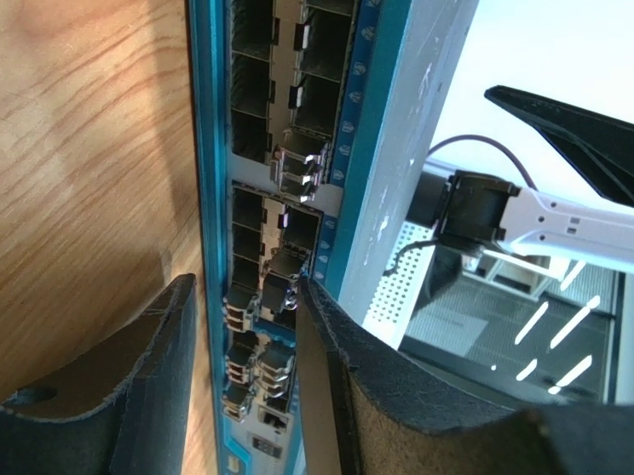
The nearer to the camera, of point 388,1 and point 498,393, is point 388,1.
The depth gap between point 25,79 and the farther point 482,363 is 408.9 centimetres.
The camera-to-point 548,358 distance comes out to 400.5 centimetres.
